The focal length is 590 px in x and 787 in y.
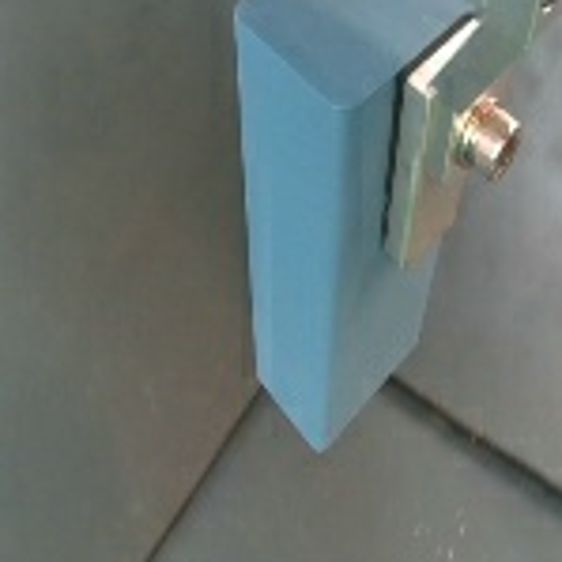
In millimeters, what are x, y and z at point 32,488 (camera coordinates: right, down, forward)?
(-114, 72, 278)

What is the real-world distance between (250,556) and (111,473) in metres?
0.080

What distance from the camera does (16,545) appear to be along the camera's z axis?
0.893 ft

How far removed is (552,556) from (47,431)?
0.264 m

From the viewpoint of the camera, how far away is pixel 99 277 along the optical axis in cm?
30.5

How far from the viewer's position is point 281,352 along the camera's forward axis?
7.26 inches

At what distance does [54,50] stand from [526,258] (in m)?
0.264

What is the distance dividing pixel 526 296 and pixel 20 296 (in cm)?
26.4

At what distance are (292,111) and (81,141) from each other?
0.690ft

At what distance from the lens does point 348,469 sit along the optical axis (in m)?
0.338

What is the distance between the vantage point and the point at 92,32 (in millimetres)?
312

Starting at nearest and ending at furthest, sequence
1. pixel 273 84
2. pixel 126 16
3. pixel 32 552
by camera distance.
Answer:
pixel 273 84 → pixel 32 552 → pixel 126 16

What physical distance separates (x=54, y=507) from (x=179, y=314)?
0.096 m

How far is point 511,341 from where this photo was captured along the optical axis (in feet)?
1.081

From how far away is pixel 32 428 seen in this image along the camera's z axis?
28.0 centimetres

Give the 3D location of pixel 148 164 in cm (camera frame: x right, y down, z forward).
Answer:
(-7.1, -4.8, 32.6)

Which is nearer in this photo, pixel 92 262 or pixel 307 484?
pixel 92 262

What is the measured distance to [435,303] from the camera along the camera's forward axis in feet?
1.145

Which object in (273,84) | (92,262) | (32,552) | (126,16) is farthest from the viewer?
(126,16)

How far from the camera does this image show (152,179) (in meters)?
0.327

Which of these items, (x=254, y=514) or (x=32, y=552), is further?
(x=254, y=514)

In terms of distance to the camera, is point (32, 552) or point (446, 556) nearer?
point (32, 552)

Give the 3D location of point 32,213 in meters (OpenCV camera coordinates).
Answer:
(-0.118, -0.024, 0.288)
